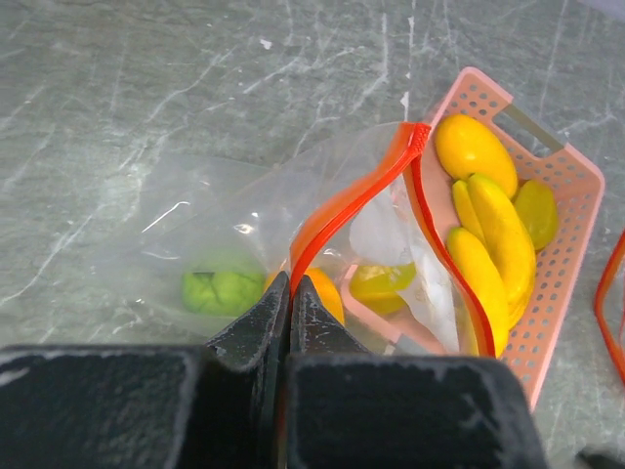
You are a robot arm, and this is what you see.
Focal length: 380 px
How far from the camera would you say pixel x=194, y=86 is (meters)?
0.390 meters
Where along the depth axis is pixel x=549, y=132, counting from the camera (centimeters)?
41.2 centimeters
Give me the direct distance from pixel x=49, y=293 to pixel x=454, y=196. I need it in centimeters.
41.2 centimeters
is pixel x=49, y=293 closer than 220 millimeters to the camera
No
